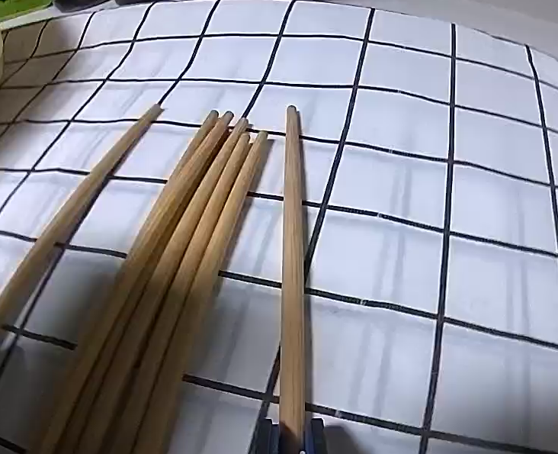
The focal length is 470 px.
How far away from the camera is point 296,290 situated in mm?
149

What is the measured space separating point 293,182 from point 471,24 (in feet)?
0.74

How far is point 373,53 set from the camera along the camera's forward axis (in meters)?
0.23

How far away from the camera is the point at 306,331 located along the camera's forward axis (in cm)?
14.2

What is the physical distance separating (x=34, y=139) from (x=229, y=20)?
0.13 metres

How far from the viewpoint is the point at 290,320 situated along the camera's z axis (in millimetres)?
142

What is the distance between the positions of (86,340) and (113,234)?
0.155ft

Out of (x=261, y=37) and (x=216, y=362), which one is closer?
(x=216, y=362)

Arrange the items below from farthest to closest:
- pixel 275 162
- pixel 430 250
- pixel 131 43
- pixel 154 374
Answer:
pixel 131 43, pixel 275 162, pixel 430 250, pixel 154 374

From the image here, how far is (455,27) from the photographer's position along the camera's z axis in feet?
0.80

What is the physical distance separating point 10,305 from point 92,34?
21.0 centimetres

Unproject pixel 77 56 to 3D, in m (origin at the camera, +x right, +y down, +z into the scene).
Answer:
(-0.131, -0.120, 0.280)

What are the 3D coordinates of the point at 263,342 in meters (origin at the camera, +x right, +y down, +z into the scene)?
(-0.005, 0.035, 0.140)

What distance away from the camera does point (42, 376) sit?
5.32 inches

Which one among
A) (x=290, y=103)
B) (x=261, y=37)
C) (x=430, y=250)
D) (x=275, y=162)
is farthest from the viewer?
(x=261, y=37)

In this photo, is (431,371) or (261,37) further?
(261,37)

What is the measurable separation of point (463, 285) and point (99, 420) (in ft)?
0.41

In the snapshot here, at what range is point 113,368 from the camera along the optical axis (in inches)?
5.21

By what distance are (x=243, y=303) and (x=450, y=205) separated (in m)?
0.09

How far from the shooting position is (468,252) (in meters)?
0.16

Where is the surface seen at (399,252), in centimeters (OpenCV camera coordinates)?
(4.2, 0.8, 16.1)

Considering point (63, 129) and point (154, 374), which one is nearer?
point (154, 374)

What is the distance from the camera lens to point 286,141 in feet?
0.66
